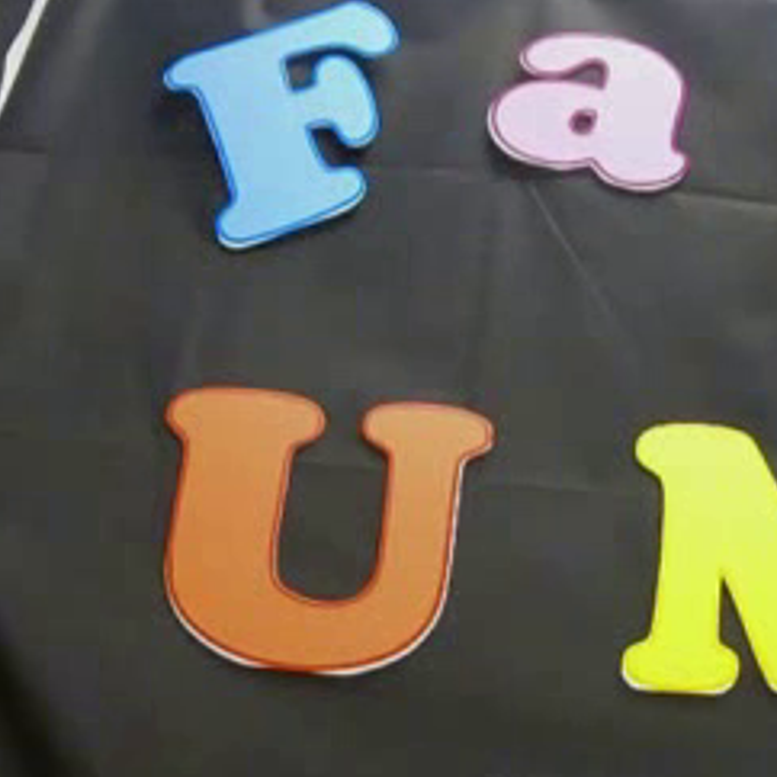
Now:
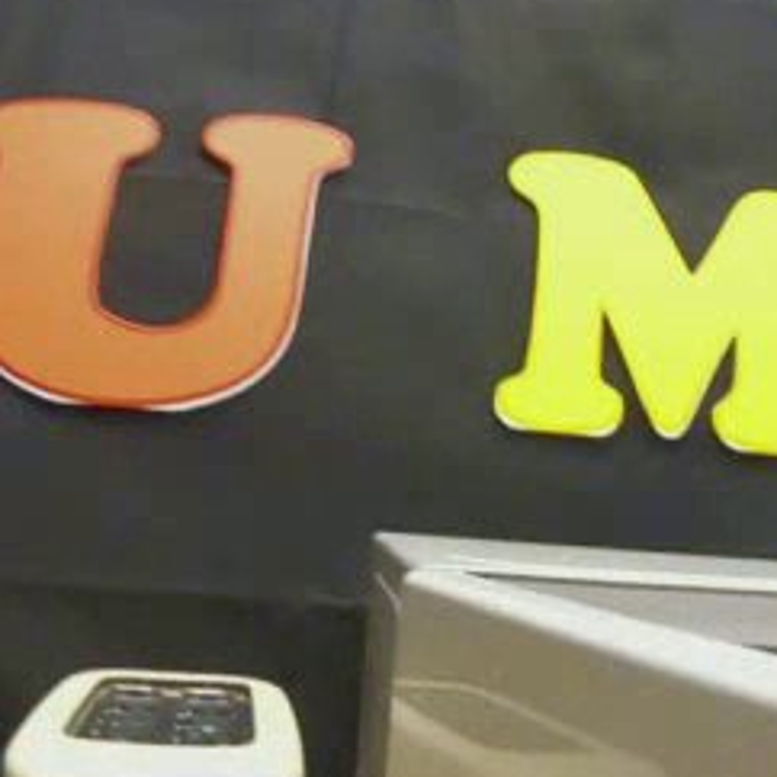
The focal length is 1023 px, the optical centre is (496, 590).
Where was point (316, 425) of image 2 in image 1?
[466, 686]
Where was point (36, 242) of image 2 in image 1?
[224, 523]
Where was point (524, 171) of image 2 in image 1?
[650, 446]
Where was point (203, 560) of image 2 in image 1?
out of view
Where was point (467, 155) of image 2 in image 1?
[598, 426]
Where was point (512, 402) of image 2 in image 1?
[638, 666]
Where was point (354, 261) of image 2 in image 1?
[498, 537]
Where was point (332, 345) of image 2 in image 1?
[478, 615]
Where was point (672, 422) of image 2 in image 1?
out of view
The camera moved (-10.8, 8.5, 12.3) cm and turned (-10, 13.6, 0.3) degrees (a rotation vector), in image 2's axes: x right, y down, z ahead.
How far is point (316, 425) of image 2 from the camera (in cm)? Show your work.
Same point in image 1: (466, 686)
Lens distortion: too large to triangulate
Depth ≈ 81.5 cm
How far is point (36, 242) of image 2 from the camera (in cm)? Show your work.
Same point in image 1: (224, 523)
Lens distortion: too large to triangulate
Depth ≈ 73.6 cm
